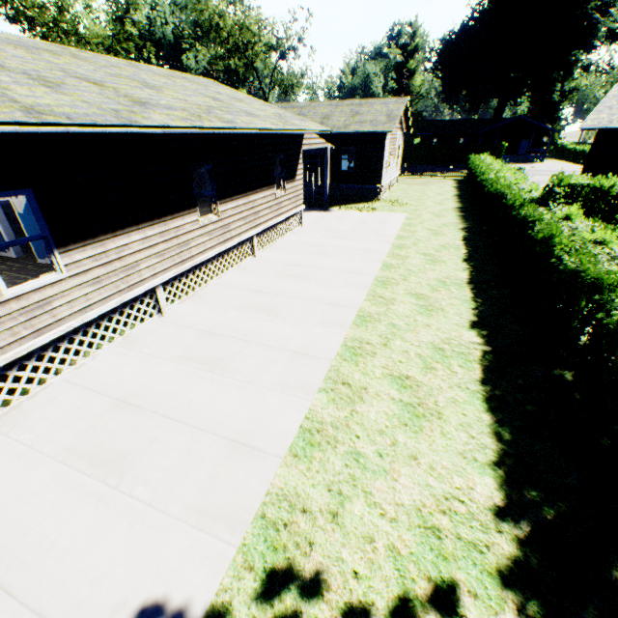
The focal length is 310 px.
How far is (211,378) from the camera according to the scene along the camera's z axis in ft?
20.7

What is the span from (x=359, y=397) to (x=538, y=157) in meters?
63.7

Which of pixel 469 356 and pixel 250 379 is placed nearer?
pixel 250 379

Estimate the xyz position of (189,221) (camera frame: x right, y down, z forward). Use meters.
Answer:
(-3.39, -2.48, 8.78)

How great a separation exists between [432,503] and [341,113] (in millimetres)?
25479

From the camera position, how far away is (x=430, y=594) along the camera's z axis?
3312mm

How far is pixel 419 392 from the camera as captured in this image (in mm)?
5902

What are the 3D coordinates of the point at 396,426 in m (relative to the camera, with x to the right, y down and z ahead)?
(1.48, 1.98, 5.22)

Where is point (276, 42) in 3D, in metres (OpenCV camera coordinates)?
(-6.53, -53.67, 62.34)

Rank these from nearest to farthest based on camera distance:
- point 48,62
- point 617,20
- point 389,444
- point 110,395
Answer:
1. point 389,444
2. point 110,395
3. point 48,62
4. point 617,20

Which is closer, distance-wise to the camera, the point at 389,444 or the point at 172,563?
the point at 172,563

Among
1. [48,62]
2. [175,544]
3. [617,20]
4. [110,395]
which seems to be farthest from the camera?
[617,20]

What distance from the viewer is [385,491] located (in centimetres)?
428

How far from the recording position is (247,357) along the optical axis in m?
6.87

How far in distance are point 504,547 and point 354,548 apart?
5.84 feet

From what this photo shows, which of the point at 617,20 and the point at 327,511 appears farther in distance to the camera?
the point at 617,20

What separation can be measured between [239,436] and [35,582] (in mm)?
2681

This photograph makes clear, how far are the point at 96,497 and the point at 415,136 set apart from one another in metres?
82.3

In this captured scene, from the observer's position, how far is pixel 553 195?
35.2 feet

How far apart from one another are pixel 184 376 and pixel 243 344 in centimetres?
149

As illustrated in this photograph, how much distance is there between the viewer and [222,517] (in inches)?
157

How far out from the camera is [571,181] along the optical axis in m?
10.3

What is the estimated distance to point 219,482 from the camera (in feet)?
14.4
